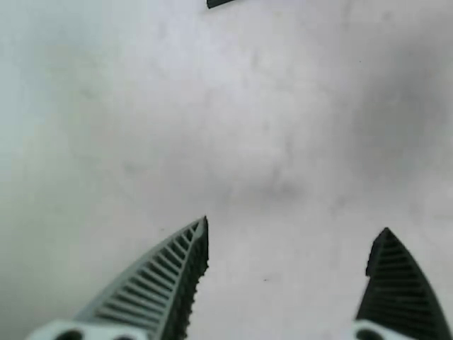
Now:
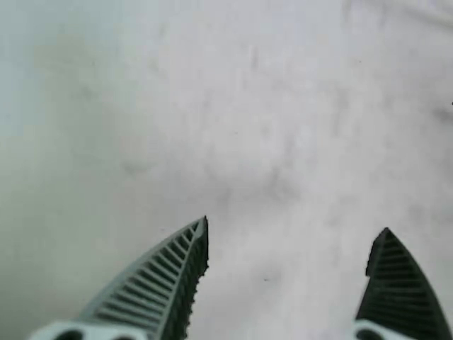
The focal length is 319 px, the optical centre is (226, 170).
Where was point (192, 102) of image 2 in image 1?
[192, 102]
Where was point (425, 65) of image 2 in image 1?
[425, 66]
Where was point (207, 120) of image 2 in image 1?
[207, 120]
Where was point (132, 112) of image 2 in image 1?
[132, 111]
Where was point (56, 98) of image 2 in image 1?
[56, 98]
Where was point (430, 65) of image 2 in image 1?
[430, 66]
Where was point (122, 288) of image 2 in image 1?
[123, 289]
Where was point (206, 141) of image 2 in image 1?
[206, 141]
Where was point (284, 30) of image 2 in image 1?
[284, 30]
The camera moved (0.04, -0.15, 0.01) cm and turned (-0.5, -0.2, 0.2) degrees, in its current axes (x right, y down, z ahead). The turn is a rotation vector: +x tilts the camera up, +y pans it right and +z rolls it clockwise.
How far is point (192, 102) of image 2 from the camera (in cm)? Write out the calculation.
Match in image 1: (192, 102)
Lens distortion: small
Corrected for the turn = (192, 102) rotated by (0.5, 0.2, -0.2) degrees = (193, 99)
Disparity in y = 99 - 102 = -3 px, too small to triangulate
Depth ≈ 16.9 cm
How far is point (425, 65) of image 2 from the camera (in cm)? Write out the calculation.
Match in image 1: (425, 66)
Lens distortion: small
Corrected for the turn = (425, 66) rotated by (0.5, 0.2, -0.2) degrees = (427, 62)
Disparity in y = 62 - 65 = -3 px, too small to triangulate
Depth ≈ 16.0 cm
